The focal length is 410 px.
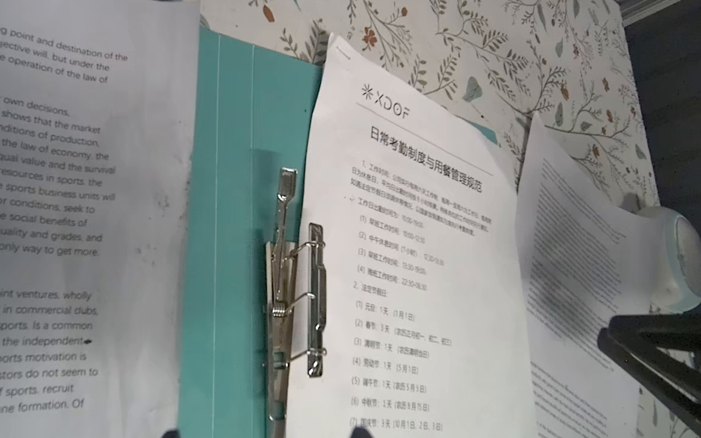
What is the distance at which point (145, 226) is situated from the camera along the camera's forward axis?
156mm

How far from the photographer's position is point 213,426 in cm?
17.5

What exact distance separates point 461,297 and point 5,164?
0.28 m

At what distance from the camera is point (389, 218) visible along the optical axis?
273 millimetres

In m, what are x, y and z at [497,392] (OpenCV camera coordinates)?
(0.099, 0.115, 0.315)

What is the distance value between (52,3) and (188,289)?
133mm

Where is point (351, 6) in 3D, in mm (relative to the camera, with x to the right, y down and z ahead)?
(-2, -138, 289)

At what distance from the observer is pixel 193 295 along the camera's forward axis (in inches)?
7.04

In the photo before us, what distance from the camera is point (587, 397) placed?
407 mm

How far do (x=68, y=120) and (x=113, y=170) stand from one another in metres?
0.03

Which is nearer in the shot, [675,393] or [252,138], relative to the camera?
[252,138]

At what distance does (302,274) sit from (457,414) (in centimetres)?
15.3

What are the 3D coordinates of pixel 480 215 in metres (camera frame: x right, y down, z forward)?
(0.095, -0.003, 0.342)

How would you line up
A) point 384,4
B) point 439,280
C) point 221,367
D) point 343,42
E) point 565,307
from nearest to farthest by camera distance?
point 221,367 < point 343,42 < point 439,280 < point 384,4 < point 565,307

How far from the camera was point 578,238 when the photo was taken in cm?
45.1

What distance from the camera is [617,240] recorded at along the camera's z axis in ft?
1.66

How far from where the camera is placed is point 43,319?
13.6cm

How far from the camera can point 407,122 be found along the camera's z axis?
11.77 inches

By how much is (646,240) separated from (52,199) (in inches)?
21.87

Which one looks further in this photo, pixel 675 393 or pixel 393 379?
pixel 675 393

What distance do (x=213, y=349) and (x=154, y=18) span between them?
14.6cm

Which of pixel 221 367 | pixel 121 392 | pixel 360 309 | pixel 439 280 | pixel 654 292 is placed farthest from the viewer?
pixel 654 292
